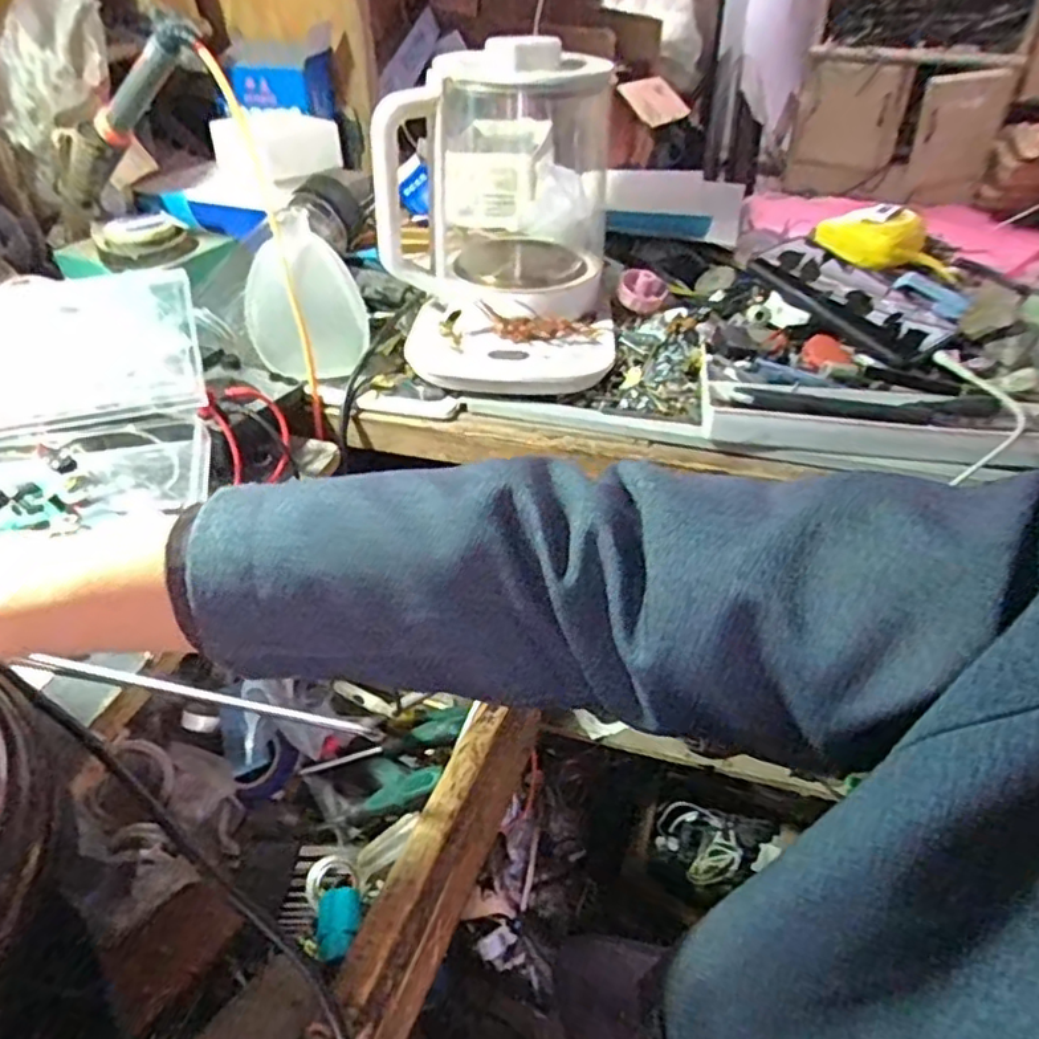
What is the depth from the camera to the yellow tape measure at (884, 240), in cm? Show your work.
Opposite edges: (813, 242), (947, 264)
Physical size across the view: about 12.3 cm
Size in the image = sqrt((947 - 813)^2 + (264 - 242)^2) = 136 px
Focal length: about 770 px
Depth = focal length * physical size / size in the image = 770 * 12.3 / 136 = 69.6 cm
